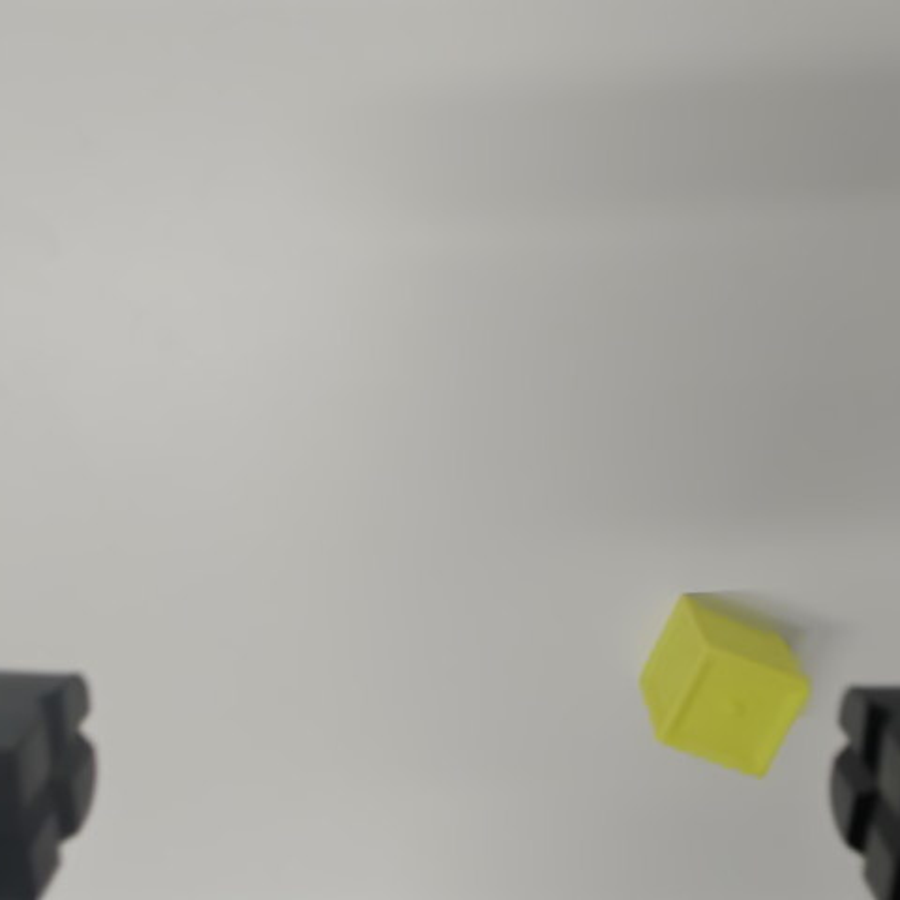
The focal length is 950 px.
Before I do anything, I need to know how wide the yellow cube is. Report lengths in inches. The breadth of the yellow cube is about 3 inches.
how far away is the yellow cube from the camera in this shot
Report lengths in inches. In this image, the depth of the yellow cube is roughly 17 inches.
